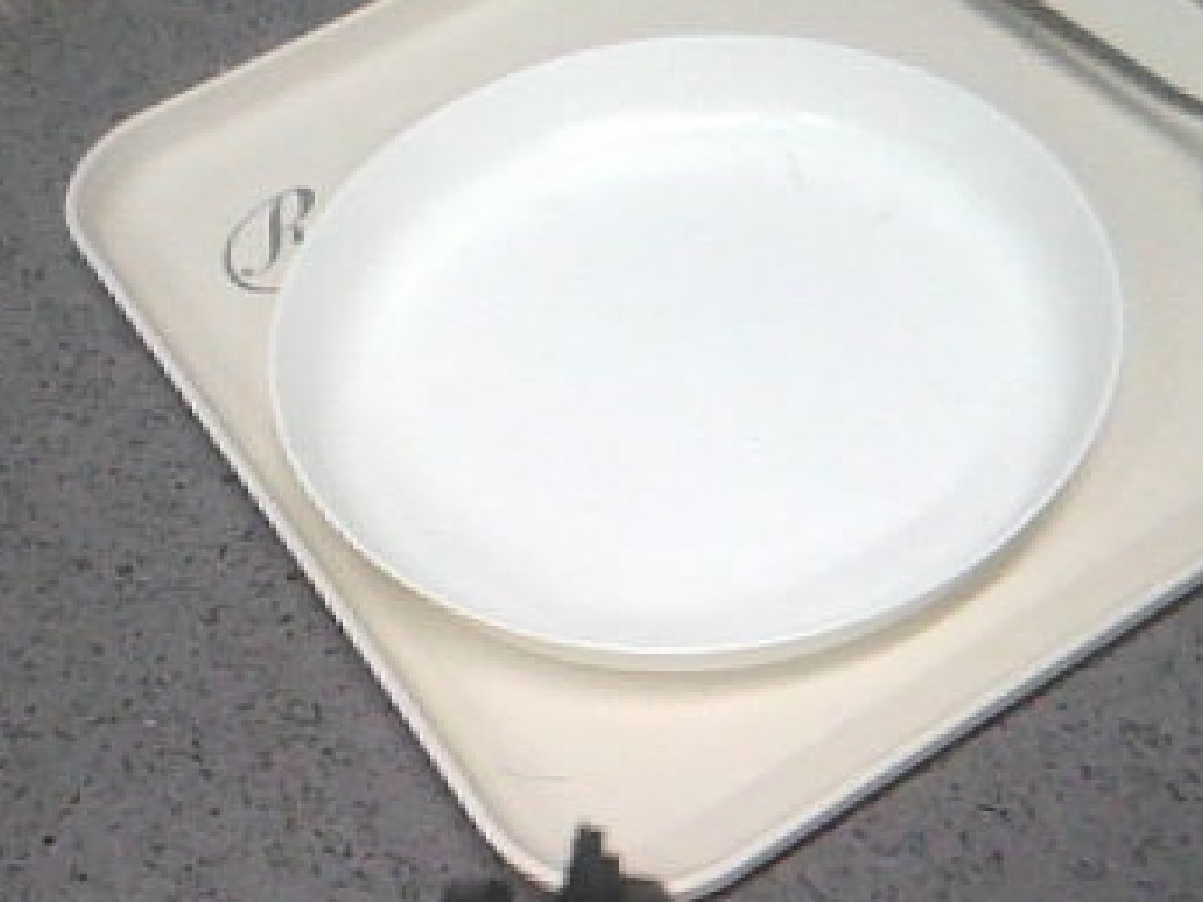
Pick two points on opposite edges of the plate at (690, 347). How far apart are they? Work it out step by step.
True span ≈ 18.2 cm
Edge pixels: (274, 351), (1120, 351)
Apparent span = 1120 − 274 = 846 px
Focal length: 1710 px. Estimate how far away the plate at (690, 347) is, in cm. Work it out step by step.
Depth = focal length × true span ÷ apparent span = 1710 × 18.2 ÷ 846 = 36.8 cm
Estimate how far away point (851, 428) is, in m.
0.37
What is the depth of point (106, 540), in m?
0.38
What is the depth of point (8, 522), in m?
0.39
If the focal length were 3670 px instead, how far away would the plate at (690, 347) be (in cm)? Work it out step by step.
Depth = focal length × true span ÷ apparent span = 3670 × 18.2 ÷ 846 = 79.0 cm
